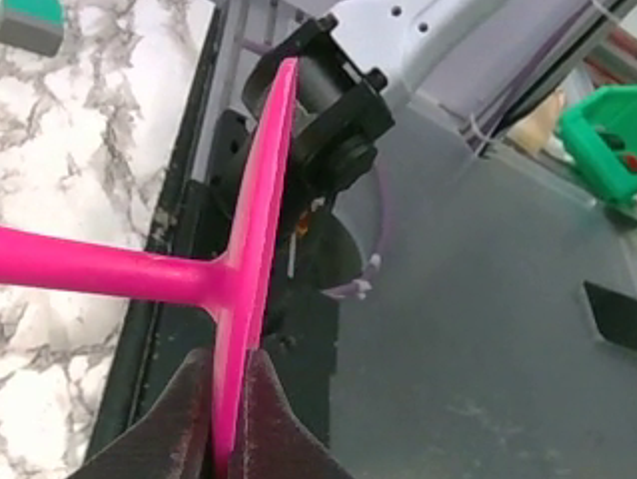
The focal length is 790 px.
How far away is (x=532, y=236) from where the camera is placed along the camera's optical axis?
2.620 ft

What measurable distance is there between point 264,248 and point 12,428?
300 mm

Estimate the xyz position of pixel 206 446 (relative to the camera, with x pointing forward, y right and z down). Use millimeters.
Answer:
(105, -15, 28)

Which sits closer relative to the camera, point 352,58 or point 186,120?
point 352,58

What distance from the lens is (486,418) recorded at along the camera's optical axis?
22.97 inches

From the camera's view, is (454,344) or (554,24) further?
(554,24)

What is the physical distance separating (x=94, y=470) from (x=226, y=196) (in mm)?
463

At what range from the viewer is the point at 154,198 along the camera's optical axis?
0.529 meters

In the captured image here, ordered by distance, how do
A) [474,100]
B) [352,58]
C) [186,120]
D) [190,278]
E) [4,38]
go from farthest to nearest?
[474,100], [186,120], [4,38], [352,58], [190,278]

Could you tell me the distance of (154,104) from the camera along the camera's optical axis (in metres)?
0.591

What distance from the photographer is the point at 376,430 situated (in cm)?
51.2

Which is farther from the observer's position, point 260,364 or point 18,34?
point 18,34

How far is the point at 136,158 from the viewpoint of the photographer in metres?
0.543

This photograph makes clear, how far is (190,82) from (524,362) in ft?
1.171

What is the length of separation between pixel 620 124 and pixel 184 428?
1025 mm

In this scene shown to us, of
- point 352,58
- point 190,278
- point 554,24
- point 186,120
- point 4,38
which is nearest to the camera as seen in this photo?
point 190,278

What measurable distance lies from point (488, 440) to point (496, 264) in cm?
20.2

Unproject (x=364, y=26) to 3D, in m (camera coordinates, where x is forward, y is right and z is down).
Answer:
(0.460, 0.026, -0.123)

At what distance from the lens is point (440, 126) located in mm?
833

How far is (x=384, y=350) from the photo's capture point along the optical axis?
1.851 feet

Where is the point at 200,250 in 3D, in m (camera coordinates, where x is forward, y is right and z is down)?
(0.518, -0.079, 0.008)

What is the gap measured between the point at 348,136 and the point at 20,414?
0.785 feet

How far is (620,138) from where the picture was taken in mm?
1029
